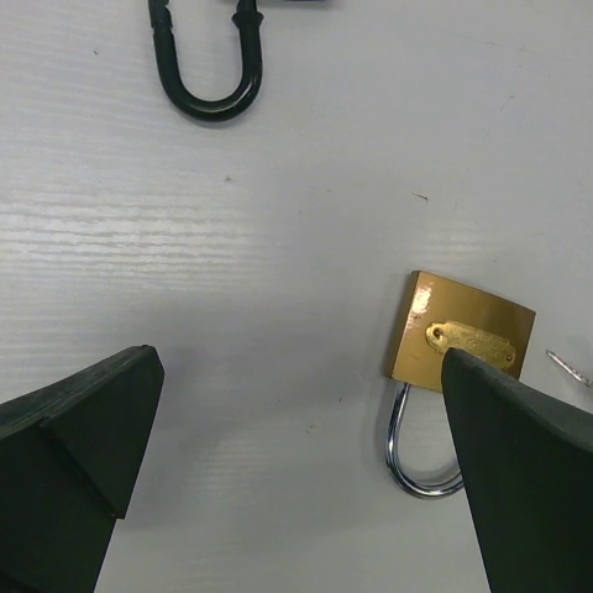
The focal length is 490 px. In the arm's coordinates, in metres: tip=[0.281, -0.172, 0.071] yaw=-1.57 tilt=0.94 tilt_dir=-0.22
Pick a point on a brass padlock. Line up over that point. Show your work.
Brass padlock: at (445, 314)
Going straight down, the gripper lands at: (263, 341)
Offset right in the image ~ 0.079 m
Offset up in the image ~ 0.013 m
Image right, in the arm's axes = (cos(yaw), sin(yaw)) = (cos(-1.57), sin(-1.57)) = (0.001, -1.000)
Image up, in the arm's axes = (-sin(yaw), cos(yaw)) = (1.000, 0.001)
Move = offset right * image right + offset up * image up = 0.079 * (0.001, -1.000) + 0.013 * (1.000, 0.001) = (0.013, -0.079) m
Target = tip + move = (0.281, -0.172) + (0.013, -0.079) = (0.294, -0.251) m
Distance to move = sqrt(0.013**2 + (-0.079)**2) = 0.080 m
Lined up to begin with (within 0.02 m)? 0.080 >= 0.02, so no
